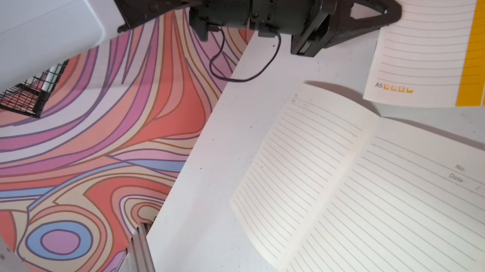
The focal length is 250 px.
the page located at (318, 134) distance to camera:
330 mm
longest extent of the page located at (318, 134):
217 mm
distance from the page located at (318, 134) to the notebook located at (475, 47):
169 mm
